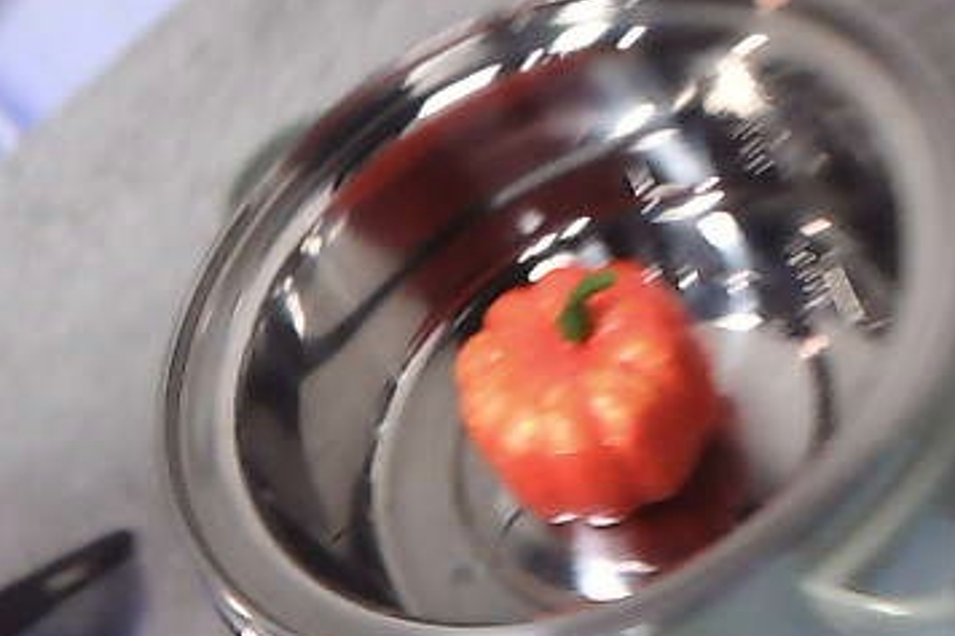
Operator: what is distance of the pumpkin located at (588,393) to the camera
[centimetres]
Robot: approximately 34.8 centimeters
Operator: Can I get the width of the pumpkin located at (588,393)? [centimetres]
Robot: approximately 7.4 centimeters
